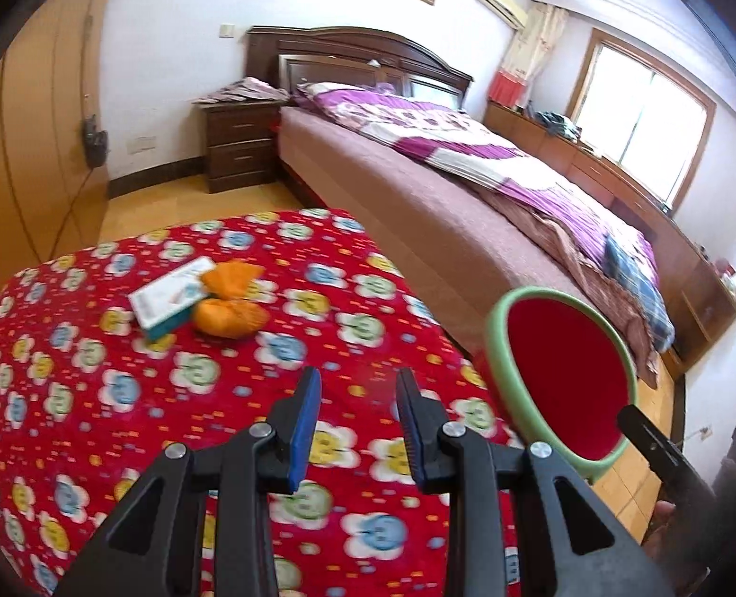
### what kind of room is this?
a bedroom

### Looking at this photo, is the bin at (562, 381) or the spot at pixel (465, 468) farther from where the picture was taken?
the bin at (562, 381)

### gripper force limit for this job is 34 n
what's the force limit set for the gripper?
34 n

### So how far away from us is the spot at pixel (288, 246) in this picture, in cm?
32 cm

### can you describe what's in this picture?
an open black gripper reaches over a red flower-patterned cloth with a small white and teal box and a crumpled orange item on it, with a red and green bin and a bed with purple and white bedding beyond.

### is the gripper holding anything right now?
no, it's empty

